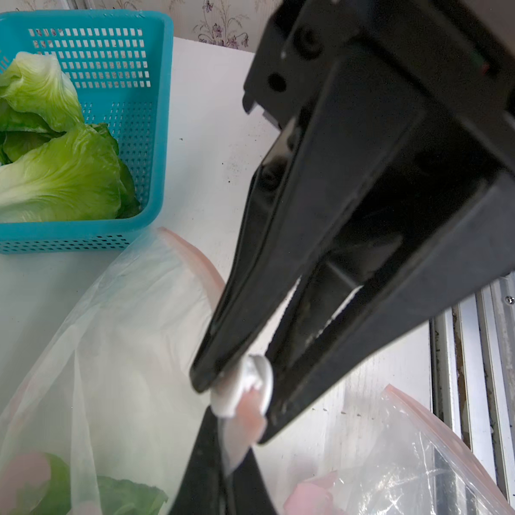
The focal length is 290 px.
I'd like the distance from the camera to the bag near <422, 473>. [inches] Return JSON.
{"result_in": 10.6}
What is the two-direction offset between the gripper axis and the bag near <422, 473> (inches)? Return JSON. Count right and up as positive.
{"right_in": 7.3, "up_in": -8.1}
